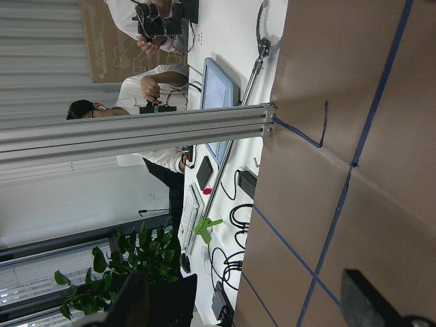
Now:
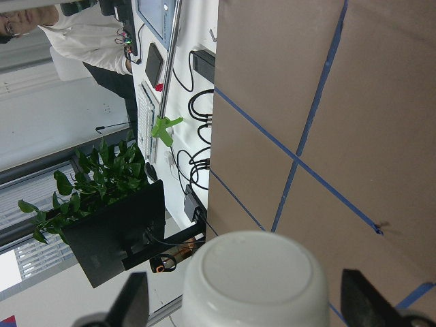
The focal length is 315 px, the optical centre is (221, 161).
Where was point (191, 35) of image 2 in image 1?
[239, 158]
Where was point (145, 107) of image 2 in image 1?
[191, 205]
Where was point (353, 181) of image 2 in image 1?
hidden
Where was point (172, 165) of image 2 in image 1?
[206, 260]
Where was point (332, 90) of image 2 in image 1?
[342, 228]
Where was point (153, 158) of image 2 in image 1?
[190, 250]
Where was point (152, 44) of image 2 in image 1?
[206, 157]
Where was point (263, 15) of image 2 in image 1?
[294, 164]
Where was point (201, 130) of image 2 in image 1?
[238, 235]
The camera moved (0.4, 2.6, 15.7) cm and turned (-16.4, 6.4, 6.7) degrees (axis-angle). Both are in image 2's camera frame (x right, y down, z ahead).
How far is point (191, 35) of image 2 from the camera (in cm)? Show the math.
Same point in image 1: (239, 158)
Lens distortion: small
Corrected for the turn = (239, 158) rotated by (16.4, -6.4, -6.7) degrees = (198, 65)
Shift in y = 65 - 35 = 30 px
Pixels from centre = 65 - 161 = -96 px
Depth = (focal length * move down - pixels from centre * move ahead) / shift = (315 * 2.6 - (-96) * 15.7) / 30 = (819 - (-1507.2)) / 30 = 2326.2 / 30 = 77.5 cm
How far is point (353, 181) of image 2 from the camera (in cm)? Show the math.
Same point in image 1: hidden, so can't triangulate
Depth ≈ 42.9 cm
